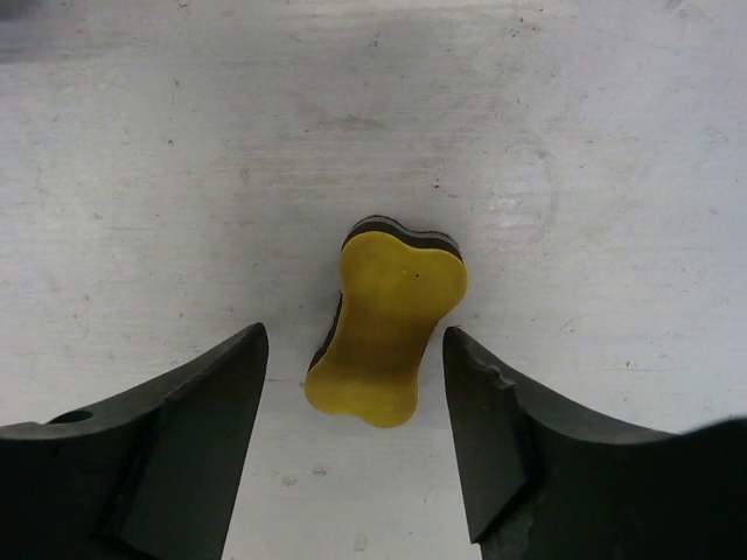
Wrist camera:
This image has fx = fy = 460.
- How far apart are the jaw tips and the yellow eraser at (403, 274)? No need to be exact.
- 1 inch
